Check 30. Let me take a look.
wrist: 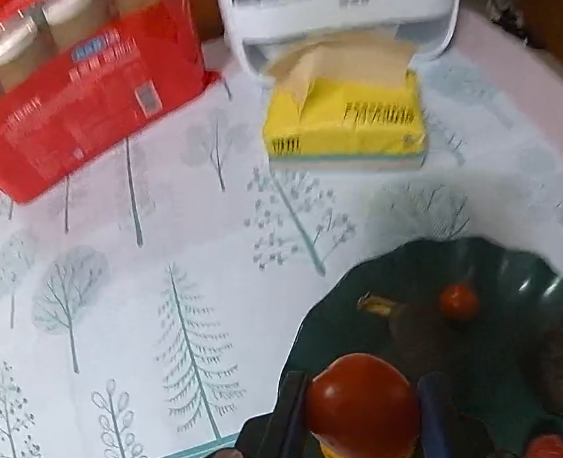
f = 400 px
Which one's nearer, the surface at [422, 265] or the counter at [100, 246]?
surface at [422, 265]

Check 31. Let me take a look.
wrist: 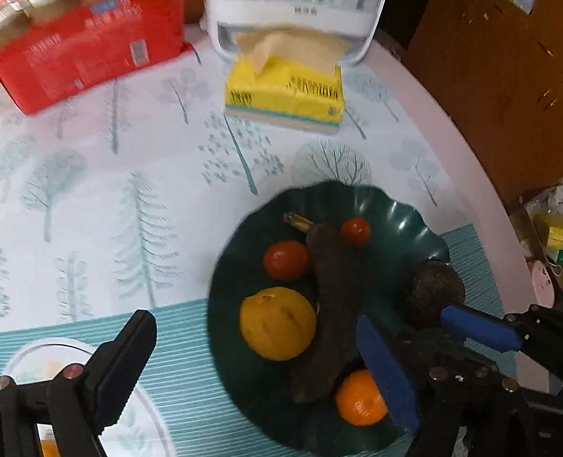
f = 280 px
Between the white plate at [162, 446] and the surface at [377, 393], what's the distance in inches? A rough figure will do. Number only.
7

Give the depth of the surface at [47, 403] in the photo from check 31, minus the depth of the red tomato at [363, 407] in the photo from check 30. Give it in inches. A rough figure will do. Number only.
-2

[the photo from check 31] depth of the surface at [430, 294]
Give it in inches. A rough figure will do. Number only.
8

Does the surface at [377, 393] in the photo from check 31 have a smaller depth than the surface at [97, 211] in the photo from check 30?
yes

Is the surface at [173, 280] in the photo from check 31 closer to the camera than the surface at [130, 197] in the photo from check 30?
yes

